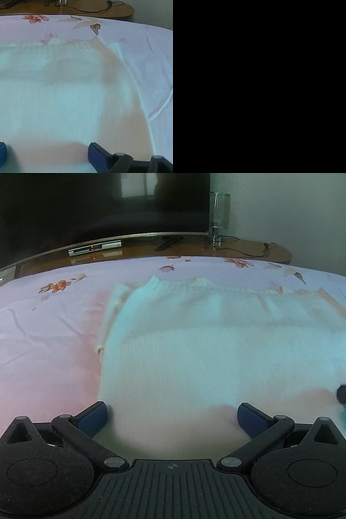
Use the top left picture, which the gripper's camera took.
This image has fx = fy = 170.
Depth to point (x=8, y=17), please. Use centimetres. 40.1 centimeters.
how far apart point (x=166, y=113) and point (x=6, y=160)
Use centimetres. 20.6 centimeters.
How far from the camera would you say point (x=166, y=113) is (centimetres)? 22.2 centimeters.
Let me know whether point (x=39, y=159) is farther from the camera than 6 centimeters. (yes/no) Yes.
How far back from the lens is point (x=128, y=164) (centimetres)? 8.5 centimeters.
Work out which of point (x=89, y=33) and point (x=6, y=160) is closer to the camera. Point (x=6, y=160).
